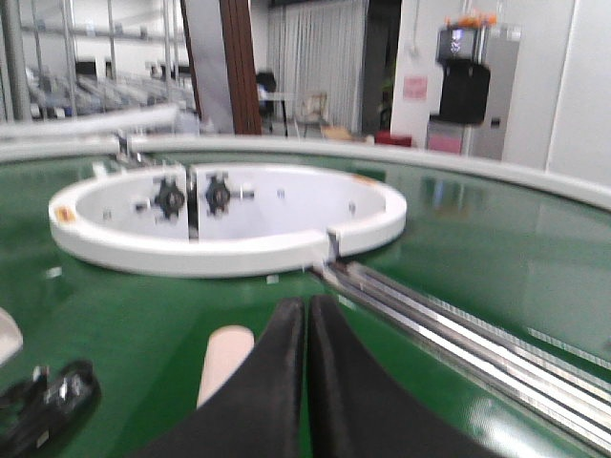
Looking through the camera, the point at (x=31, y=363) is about 44 centimeters away.
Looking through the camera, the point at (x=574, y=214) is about 103 centimeters away.
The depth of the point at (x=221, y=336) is 39 centimeters.
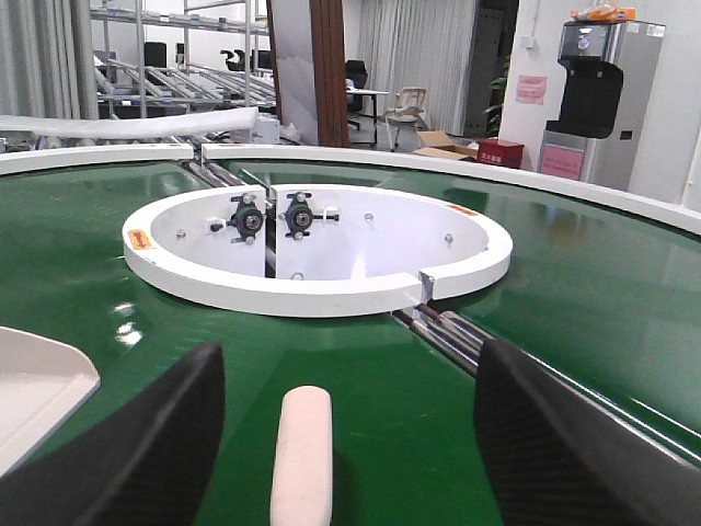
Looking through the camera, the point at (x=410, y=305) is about 71 centimeters away.
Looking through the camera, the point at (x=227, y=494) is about 40 centimeters away.
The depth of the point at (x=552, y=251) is 101 centimeters.
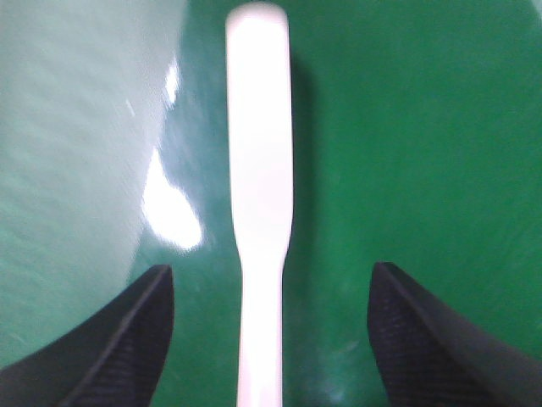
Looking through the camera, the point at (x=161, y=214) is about 32 centimeters away.
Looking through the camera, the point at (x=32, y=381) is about 6 centimeters away.
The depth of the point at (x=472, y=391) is 6 centimeters.
